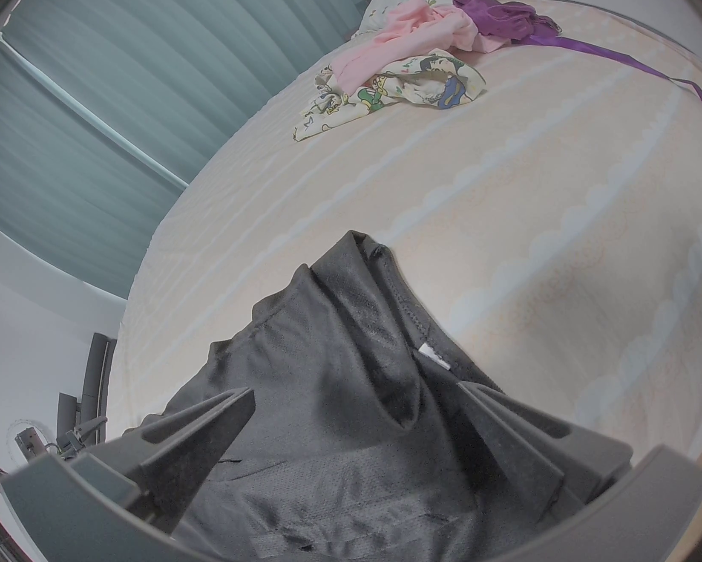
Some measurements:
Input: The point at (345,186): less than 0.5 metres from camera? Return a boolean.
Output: true
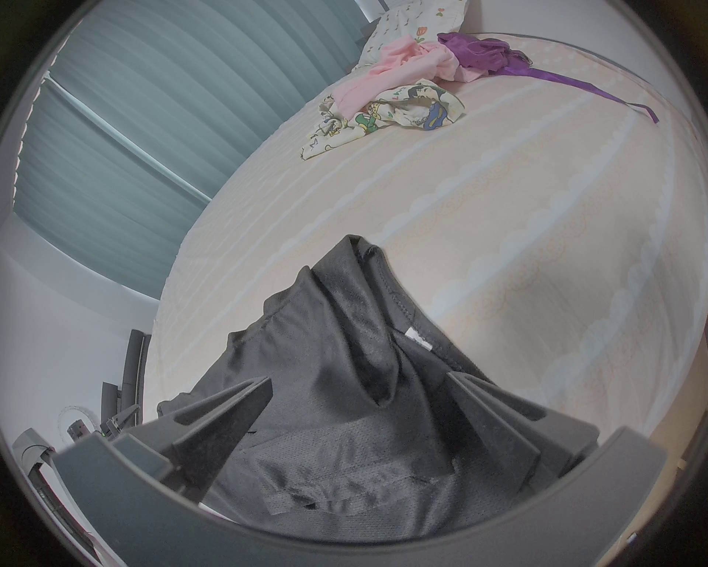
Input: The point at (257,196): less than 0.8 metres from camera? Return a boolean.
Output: true
